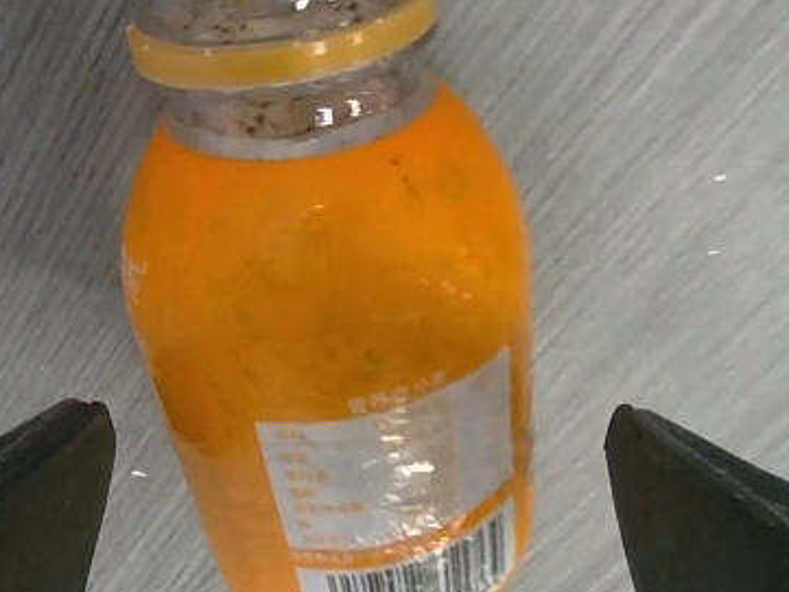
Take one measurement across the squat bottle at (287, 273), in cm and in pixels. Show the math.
Real span ≈ 5.7 cm
Opposite edges: (124, 294), (525, 244)
Span in the image = √((525 - 124)² + (294 - 244)²) = 404 px
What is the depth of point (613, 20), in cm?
15.6
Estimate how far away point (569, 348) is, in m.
0.201
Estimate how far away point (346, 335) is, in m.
0.109
